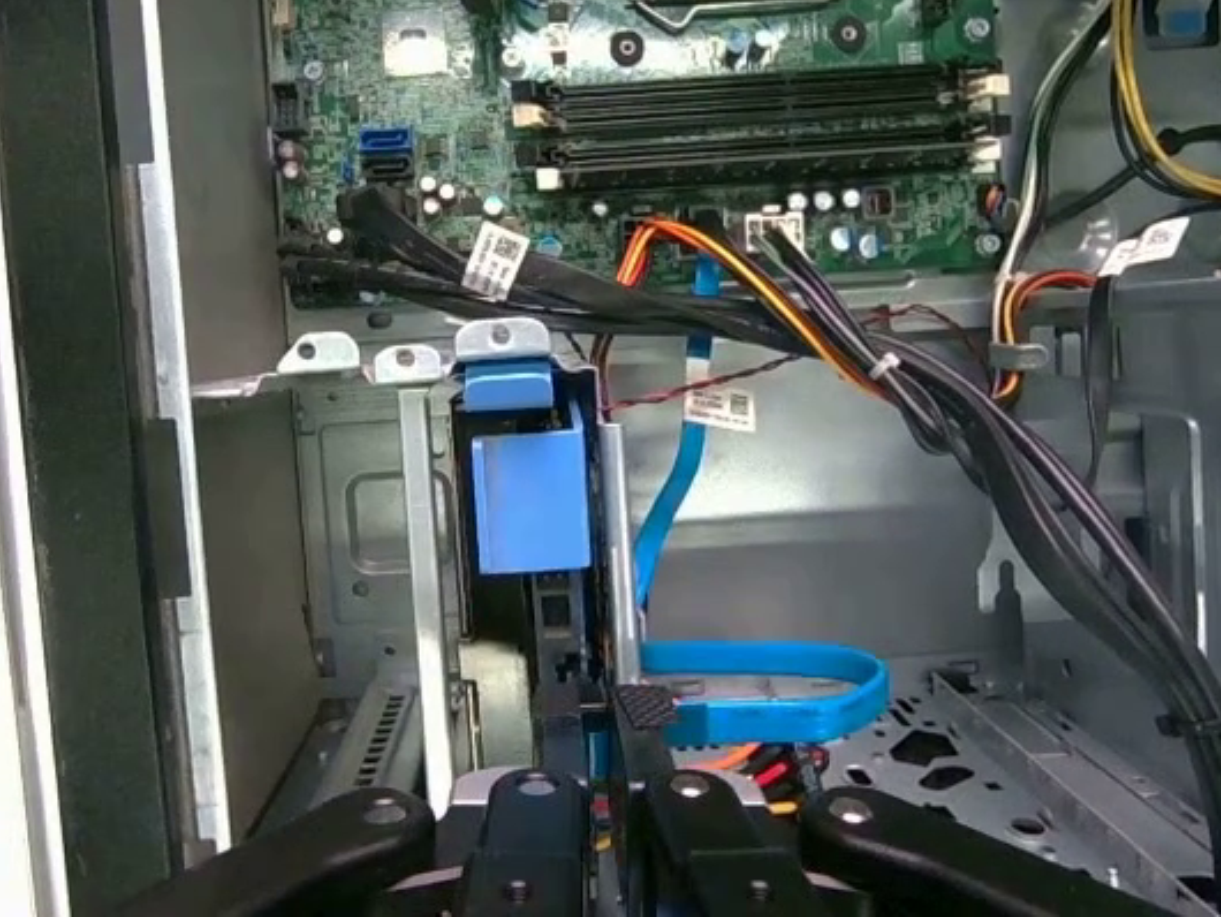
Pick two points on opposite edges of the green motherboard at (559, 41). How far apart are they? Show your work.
Physical span ≈ 24.4 cm
Edge pixels: (270, 41), (994, 41)
Apparent span = 994 − 270 = 724 px
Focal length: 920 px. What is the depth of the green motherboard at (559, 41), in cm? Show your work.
Distance = focal length × physical span / apparent span = 920 × 24.4 / 724 = 31.0 cm
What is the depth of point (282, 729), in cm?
26.7
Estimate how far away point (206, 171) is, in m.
0.236
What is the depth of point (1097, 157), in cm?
31.7
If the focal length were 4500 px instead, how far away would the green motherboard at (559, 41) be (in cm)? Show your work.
Distance = focal length × physical span / apparent span = 4500 × 24.4 / 724 = 151.7 cm
